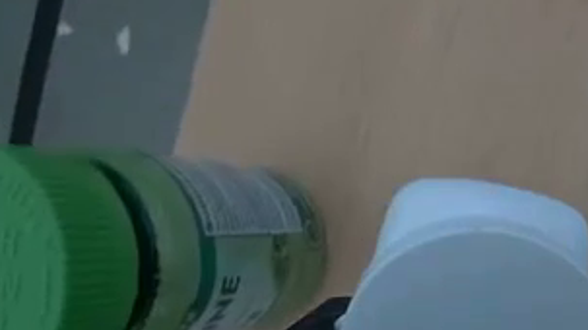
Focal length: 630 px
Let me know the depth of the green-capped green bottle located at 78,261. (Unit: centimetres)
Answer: Somewhere near 10.7 centimetres.
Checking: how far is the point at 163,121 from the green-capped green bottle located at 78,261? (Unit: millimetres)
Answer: Roughly 1408 millimetres in a straight line.
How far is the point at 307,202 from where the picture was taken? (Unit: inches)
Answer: Roughly 7.1 inches.
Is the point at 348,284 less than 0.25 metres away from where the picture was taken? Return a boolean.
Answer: True
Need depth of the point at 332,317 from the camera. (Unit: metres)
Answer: Somewhere near 0.095 metres.
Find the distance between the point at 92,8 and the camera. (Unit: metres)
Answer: The point at 92,8 sits about 1.605 metres away.
